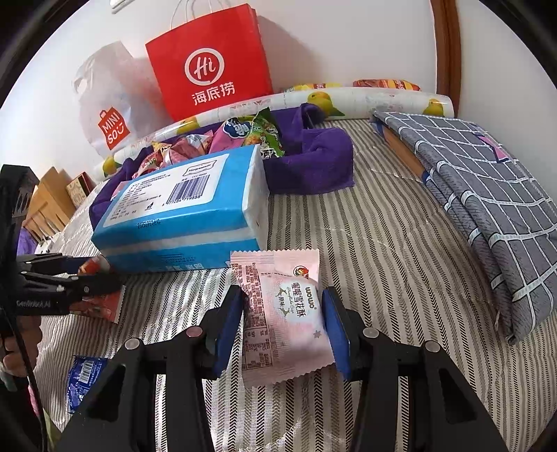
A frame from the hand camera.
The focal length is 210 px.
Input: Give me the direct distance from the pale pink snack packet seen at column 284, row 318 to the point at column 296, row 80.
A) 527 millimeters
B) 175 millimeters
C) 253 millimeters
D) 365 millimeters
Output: A)
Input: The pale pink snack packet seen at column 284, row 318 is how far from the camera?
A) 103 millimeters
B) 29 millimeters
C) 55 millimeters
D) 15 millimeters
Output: A)
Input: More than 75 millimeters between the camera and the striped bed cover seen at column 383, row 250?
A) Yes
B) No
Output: A)
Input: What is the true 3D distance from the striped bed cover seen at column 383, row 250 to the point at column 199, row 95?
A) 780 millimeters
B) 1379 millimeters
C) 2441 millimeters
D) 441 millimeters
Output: D)
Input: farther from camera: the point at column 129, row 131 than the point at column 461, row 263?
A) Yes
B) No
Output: A)
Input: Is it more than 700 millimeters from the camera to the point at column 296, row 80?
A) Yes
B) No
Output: B)
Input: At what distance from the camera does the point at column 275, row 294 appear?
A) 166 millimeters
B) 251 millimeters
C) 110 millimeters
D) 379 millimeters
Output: C)
